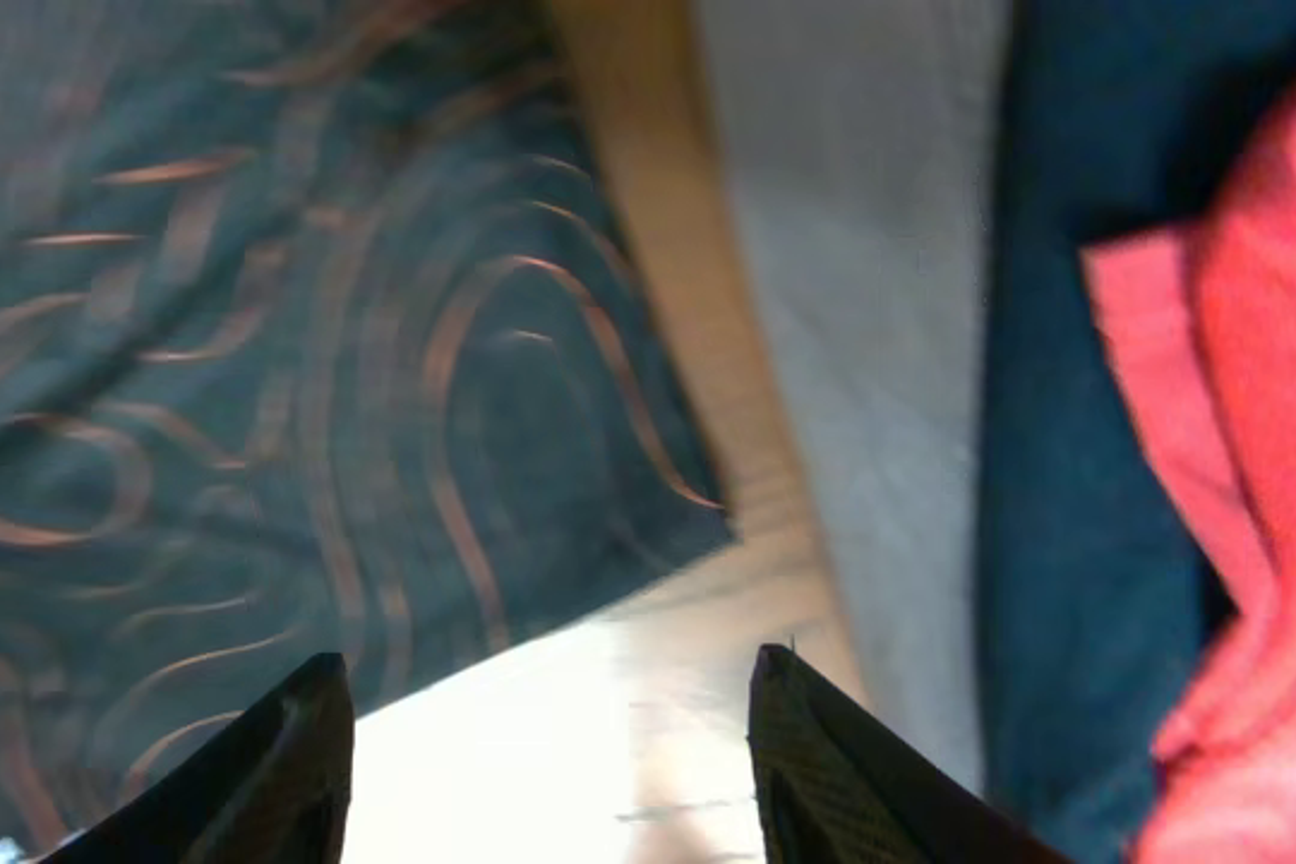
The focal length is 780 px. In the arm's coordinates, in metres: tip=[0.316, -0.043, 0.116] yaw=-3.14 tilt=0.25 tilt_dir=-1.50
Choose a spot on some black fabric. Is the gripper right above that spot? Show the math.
Black fabric: pixel (1146, 80)
Going straight down, the gripper lands at: (555, 473)
Error right in the picture ~ 0.122 m
Error up in the picture ~ 0.094 m
Picture right, in the arm's axes = (cos(yaw), sin(yaw)) = (cos(-3.14), sin(-3.14)) = (-1.000, -0.002)
Picture up, in the arm's axes = (-sin(yaw), cos(yaw)) = (0.002, -1.000)
Move = error right * picture right + error up * picture up = 0.122 * (-1.000, -0.002) + 0.094 * (0.002, -1.000) = (-0.122, -0.094) m
Target = tip + move = (0.316, -0.043) + (-0.122, -0.094) = (0.194, -0.137) m
Length of the move = sqrt((-0.122)**2 + (-0.094)**2) = 0.154 m
Lined up (within 0.02 m)? 0.154 >= 0.02, so no
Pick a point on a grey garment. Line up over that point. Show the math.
Grey garment: pixel (853, 82)
Going straight down, the gripper lands at: (555, 473)
Error right in the picture ~ 0.071 m
Error up in the picture ~ 0.100 m
Picture right, in the arm's axes = (cos(yaw), sin(yaw)) = (cos(-3.14), sin(-3.14)) = (-1.000, -0.002)
Picture up, in the arm's axes = (-sin(yaw), cos(yaw)) = (0.002, -1.000)
Move = error right * picture right + error up * picture up = 0.071 * (-1.000, -0.002) + 0.100 * (0.002, -1.000) = (-0.071, -0.100) m
Target = tip + move = (0.316, -0.043) + (-0.071, -0.100) = (0.245, -0.143) m
Length of the move = sqrt((-0.071)**2 + (-0.100)**2) = 0.123 m
Lined up before moving (within 0.02 m)? 0.123 >= 0.02, so no
